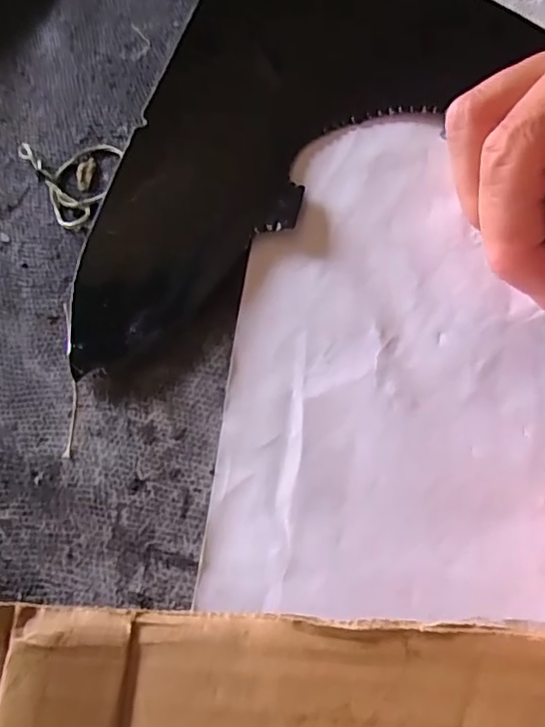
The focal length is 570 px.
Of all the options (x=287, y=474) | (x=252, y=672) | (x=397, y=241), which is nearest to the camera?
(x=252, y=672)

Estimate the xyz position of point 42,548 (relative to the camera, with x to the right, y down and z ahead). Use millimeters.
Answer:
(-64, 52, 160)

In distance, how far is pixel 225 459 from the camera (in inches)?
6.40

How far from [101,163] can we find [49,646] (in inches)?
6.13

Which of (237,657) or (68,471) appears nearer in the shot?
(237,657)

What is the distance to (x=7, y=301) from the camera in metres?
0.189

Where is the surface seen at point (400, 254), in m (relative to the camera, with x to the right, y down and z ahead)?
(0.041, -0.035, 0.181)

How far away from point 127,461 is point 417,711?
0.320ft

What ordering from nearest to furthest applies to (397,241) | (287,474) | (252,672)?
(252,672), (287,474), (397,241)

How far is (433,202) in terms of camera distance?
18.7cm

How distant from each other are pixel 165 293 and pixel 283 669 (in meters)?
0.110

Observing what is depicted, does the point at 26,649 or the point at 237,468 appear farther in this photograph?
the point at 237,468

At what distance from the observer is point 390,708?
0.132 meters

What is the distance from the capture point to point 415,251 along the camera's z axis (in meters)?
0.181

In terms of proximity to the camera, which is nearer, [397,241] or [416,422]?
[416,422]

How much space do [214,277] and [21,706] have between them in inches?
4.84

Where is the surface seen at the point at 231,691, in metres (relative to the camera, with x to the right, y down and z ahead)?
(-0.010, 0.076, 0.133)

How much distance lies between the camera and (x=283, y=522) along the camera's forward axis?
15.5cm

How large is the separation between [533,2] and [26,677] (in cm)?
27.1

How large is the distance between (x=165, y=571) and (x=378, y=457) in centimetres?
6.6

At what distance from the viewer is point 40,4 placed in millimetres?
234

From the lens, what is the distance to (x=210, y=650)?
0.450ft

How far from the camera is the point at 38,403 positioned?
0.175 m
